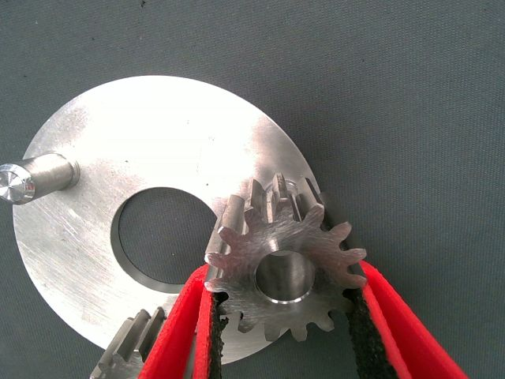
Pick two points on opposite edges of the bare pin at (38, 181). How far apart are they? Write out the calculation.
True span: about 1.4 cm
Edges: (33, 157), (42, 196)
Span in the image = sqrt((42 - 33)^2 + (196 - 157)^2) = 40 px
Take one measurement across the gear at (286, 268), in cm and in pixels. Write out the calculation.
True span: about 3.8 cm
Edges: (227, 207), (328, 312)
Span in the image = sqrt((328 - 227)^2 + (312 - 207)^2) = 146 px
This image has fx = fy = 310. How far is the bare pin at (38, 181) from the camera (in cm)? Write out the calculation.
Depth = focal length * true span / span in the image = 310 * 1.4 / 40 = 10.8 cm
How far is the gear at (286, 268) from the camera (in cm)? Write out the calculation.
Depth = focal length * true span / span in the image = 310 * 3.8 / 146 = 8.1 cm
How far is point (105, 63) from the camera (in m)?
0.119
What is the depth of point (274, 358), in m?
0.155
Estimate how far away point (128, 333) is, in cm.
12.6
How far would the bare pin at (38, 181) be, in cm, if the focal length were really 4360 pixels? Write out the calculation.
Depth = focal length * true span / span in the image = 4360 * 1.4 / 40 = 152.6 cm
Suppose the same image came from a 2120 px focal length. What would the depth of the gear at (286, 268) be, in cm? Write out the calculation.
Depth = focal length * true span / span in the image = 2120 * 3.8 / 146 = 55.2 cm
